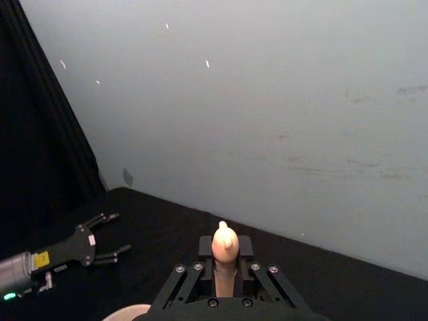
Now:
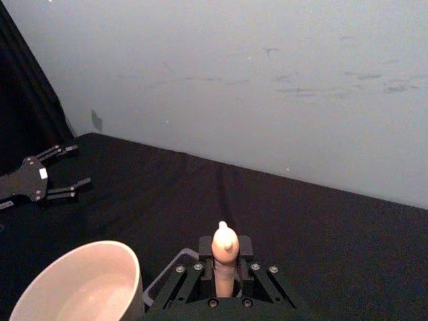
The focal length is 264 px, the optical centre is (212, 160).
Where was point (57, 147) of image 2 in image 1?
[102, 215]
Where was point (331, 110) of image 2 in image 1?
[338, 188]
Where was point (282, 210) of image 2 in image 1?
[298, 276]
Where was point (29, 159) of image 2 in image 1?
[80, 226]
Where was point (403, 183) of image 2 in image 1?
[410, 255]
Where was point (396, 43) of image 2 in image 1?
[386, 142]
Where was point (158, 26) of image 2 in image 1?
[187, 109]
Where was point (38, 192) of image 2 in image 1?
[88, 257]
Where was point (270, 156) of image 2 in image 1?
[286, 222]
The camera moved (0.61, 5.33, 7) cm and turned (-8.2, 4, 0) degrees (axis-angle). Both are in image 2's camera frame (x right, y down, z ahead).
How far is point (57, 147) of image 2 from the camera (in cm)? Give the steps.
In image 1: (102, 215)
Lens distortion: small
Without the rotation = (102, 215) rotated by (8.2, -4, 0) degrees = (82, 178)
Parallax in y = 178 - 147 = 31 px
Pixels from centre = 178 - 160 = 18 px
Depth = (focal length × move down - pixels from centre × move ahead) / parallax = (264 × 5.33 - 18 × 7) / 31 = (1407.12 - 126) / 31 = 1281.12 / 31 = 41.3 cm
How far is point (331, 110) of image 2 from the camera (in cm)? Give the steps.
In image 1: (338, 188)
Lens distortion: small
Without the rotation = (338, 188) rotated by (8.2, -4, 0) degrees = (316, 150)
Parallax in y = 150 - 110 = 40 px
Pixels from centre = 150 - 160 = -10 px
Depth = (focal length × move down - pixels from centre × move ahead) / parallax = (264 × 5.33 - (-10) × 7) / 40 = (1407.12 - (-70)) / 40 = 1477.12 / 40 = 36.9 cm
